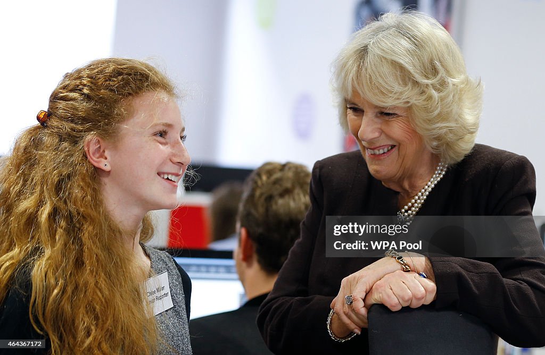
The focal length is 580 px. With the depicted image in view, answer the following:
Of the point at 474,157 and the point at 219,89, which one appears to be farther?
the point at 219,89

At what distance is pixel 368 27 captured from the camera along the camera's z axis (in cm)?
178

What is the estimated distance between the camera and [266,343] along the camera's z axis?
70.0 inches

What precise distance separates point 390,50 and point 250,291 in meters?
1.16

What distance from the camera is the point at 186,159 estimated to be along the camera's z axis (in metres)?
1.61

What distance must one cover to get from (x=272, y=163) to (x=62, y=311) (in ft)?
4.00

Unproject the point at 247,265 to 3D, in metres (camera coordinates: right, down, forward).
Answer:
(-0.10, 0.36, 2.35)

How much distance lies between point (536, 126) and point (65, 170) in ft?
12.0

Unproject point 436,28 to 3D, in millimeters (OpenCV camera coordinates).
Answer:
(475, -432, 1684)

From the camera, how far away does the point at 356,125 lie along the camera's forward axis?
174cm

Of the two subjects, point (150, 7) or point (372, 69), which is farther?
point (150, 7)

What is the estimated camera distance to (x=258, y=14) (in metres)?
4.30

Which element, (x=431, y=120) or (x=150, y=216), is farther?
(x=150, y=216)

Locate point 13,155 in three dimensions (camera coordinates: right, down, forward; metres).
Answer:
(-0.70, -0.06, 1.57)

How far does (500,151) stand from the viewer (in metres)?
1.66

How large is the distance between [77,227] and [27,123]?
2.60 m

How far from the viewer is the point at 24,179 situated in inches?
60.1

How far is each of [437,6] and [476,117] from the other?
2.90 metres

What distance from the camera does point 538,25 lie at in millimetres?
4184

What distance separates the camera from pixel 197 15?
162 inches

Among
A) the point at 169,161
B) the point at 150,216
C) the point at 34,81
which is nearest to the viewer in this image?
the point at 169,161

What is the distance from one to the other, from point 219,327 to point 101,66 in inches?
41.0

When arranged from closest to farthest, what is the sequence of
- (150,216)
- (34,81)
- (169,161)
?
(169,161)
(150,216)
(34,81)
